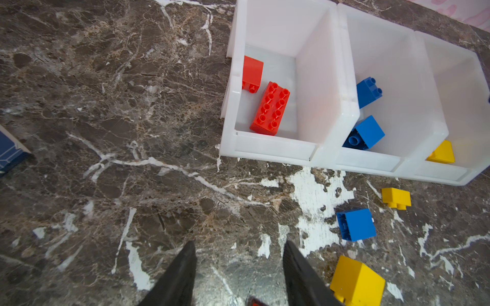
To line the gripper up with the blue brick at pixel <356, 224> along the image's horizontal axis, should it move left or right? right
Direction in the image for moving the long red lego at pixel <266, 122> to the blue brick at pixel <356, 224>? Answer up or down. down
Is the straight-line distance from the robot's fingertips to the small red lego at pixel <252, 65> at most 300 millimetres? yep
